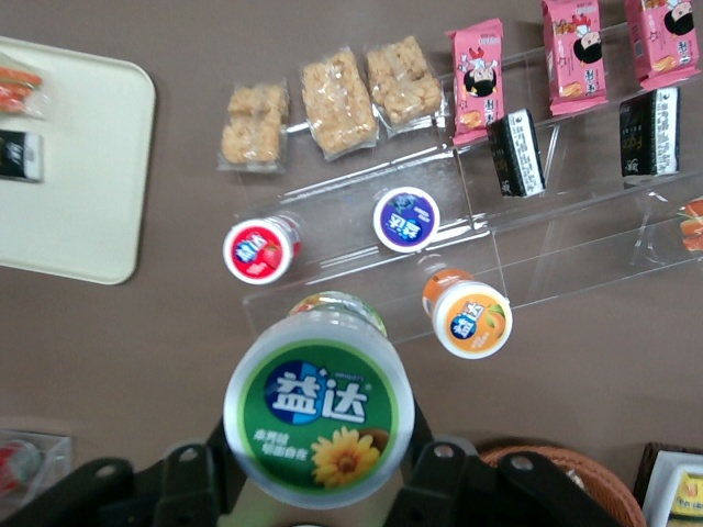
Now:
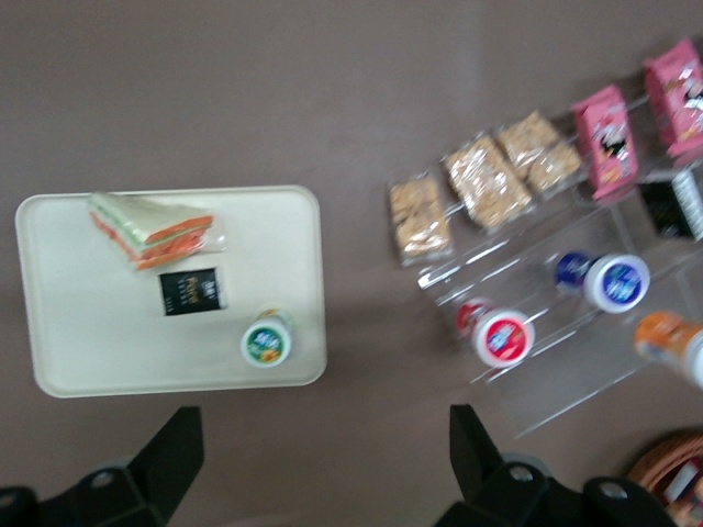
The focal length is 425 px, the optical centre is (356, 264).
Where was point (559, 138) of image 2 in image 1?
[428, 68]
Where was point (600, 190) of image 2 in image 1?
[459, 133]
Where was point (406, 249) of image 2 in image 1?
[226, 154]
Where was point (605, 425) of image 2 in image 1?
[434, 415]
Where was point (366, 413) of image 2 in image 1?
[170, 334]
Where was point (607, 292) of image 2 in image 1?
[389, 224]
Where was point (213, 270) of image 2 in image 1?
[25, 134]
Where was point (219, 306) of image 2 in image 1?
[25, 176]
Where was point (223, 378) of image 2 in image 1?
[24, 257]
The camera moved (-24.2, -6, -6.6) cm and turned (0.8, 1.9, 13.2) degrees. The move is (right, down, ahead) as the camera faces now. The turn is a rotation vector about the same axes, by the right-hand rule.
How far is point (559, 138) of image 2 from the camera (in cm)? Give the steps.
Same point in image 1: (428, 68)
Lens distortion: small
With the camera's turn undone = (428, 68) rotated by (-0.8, -1.9, -13.2) degrees = (368, 66)
Shift in x = 368 − 559 = -191 px
Pixels from centre = 368 − 356 = 12 px
Depth = (focal length × move right − pixels from centre × move ahead) ÷ shift = (425 × (-24.2) − 12 × (-6.6)) ÷ (-191) = (-10285 − (-79.2)) ÷ (-191) = -10205.8 ÷ (-191) = 53.4 cm
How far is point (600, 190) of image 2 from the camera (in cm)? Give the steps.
Same point in image 1: (459, 133)
Lens distortion: small
With the camera's turn undone = (459, 133) rotated by (-0.8, -1.9, -13.2) degrees = (412, 122)
Shift in x = 412 − 600 = -188 px
Pixels from centre = 412 − 356 = 56 px
Depth = (focal length × move right − pixels from centre × move ahead) ÷ shift = (425 × (-24.2) − 56 × (-6.6)) ÷ (-188) = (-10285 − (-369.6)) ÷ (-188) = -9915.4 ÷ (-188) = 52.7 cm
